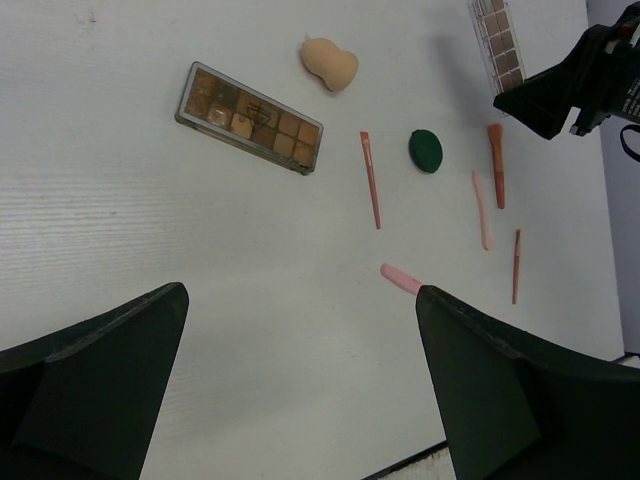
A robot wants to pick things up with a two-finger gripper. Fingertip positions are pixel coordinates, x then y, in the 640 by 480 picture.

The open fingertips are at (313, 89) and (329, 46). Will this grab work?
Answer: Yes

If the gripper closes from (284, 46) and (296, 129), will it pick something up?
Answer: No

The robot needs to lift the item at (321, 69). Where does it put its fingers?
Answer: [[309, 97], [337, 42]]

